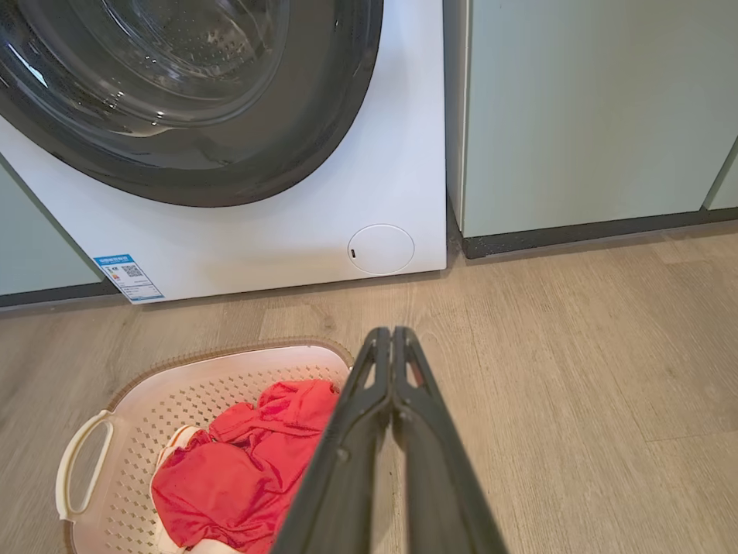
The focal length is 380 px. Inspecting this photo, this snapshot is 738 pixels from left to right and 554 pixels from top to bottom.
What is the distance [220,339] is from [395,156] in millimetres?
436

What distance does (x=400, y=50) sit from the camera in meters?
0.435

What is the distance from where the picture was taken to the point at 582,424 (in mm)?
484

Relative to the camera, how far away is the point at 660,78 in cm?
47.5

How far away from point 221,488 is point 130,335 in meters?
0.426

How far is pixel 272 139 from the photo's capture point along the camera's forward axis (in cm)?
47.8

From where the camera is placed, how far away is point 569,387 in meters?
0.523

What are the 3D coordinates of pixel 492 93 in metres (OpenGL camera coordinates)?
(0.160, 0.238, -0.484)

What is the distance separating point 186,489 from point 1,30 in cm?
54.8

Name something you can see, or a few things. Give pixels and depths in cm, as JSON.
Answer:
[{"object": "basket", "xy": [149, 417], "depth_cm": 46.8}]

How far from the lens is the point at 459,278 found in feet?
2.297

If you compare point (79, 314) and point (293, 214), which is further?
point (79, 314)

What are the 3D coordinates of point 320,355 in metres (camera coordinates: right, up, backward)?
(-0.059, -0.093, -0.462)

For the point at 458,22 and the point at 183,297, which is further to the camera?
the point at 183,297

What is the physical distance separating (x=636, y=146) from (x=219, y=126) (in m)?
0.588

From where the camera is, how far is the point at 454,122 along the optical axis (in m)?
0.531

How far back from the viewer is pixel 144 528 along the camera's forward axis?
41.5 cm

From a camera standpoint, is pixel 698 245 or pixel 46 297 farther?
pixel 46 297
